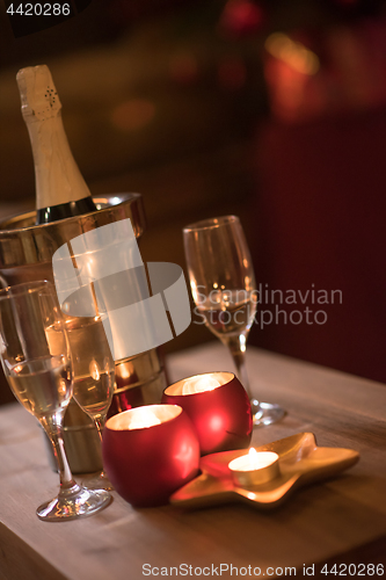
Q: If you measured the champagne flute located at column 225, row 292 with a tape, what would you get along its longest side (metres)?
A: 0.208
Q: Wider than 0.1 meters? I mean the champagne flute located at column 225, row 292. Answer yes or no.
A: No.
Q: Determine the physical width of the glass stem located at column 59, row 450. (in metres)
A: 0.010
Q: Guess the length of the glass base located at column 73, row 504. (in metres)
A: 0.067
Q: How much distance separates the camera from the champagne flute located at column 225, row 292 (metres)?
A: 0.942
